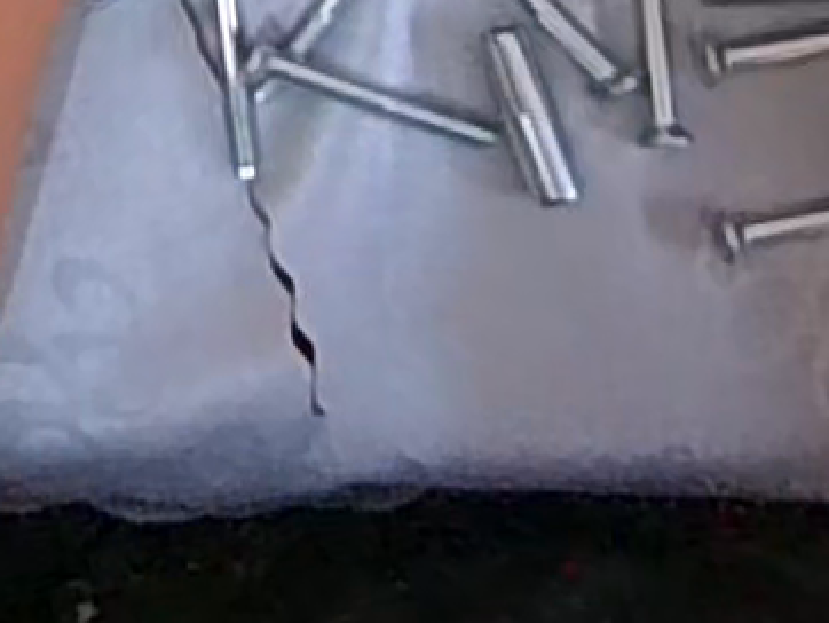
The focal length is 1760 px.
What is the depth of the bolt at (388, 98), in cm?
38.1
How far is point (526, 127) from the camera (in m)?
0.374
